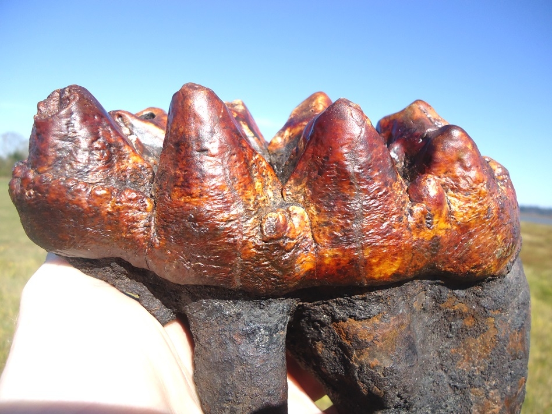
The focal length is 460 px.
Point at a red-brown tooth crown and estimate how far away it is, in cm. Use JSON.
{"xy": [251, 206], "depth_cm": 15.2}
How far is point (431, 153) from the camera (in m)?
0.168
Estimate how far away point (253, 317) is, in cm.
16.4
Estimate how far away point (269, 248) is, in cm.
14.9
